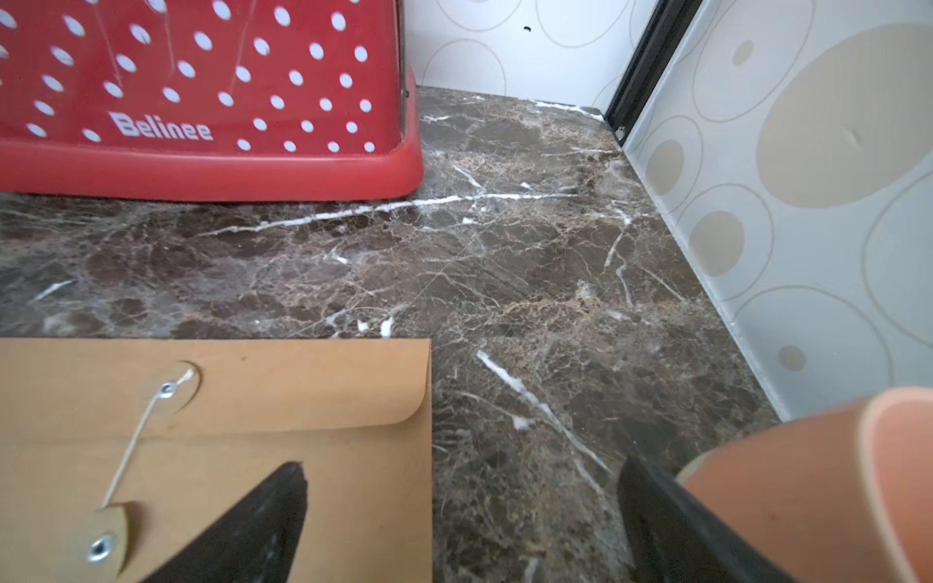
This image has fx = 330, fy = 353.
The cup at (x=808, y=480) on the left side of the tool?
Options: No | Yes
No
